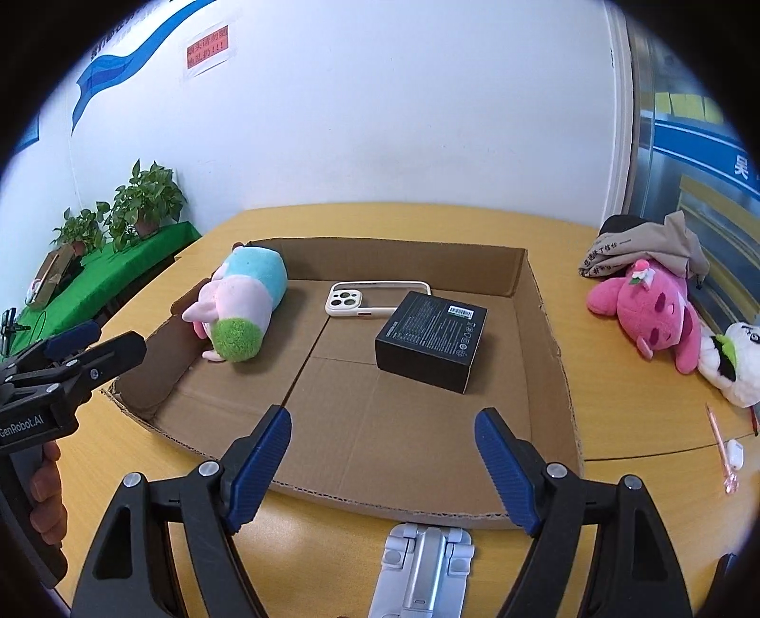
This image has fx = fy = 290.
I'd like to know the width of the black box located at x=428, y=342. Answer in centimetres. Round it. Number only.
10
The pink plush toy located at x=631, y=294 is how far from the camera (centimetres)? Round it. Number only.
31
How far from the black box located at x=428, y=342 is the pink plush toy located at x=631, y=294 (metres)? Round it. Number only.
0.32
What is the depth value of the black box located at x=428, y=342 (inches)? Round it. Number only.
11
